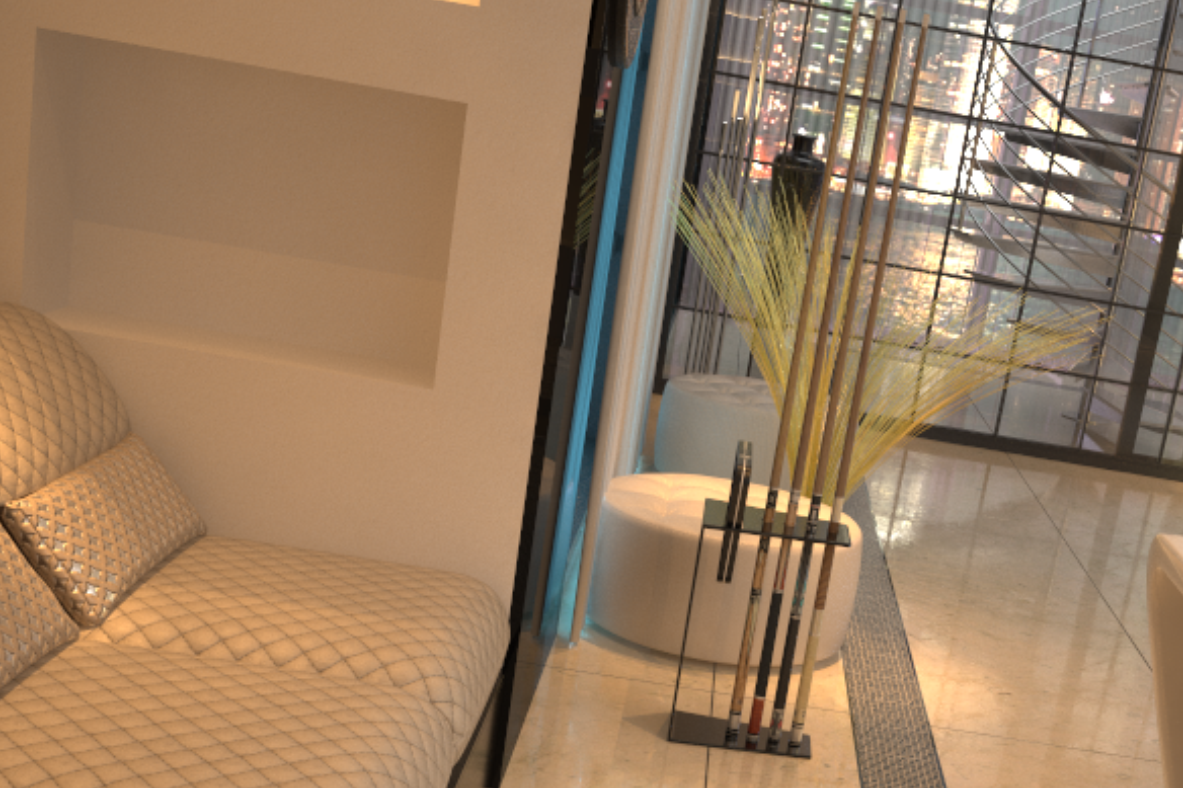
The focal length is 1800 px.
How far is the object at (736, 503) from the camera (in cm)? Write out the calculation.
Endpoints: (748, 441), (723, 582)
True span ≈ 31.4 cm
Apparent span = sqrt((748 - 723)^2 + (582 - 441)^2) = 143 px
Depth = focal length * true span / apparent span = 1800 * 31.4 / 143 = 395.2 cm
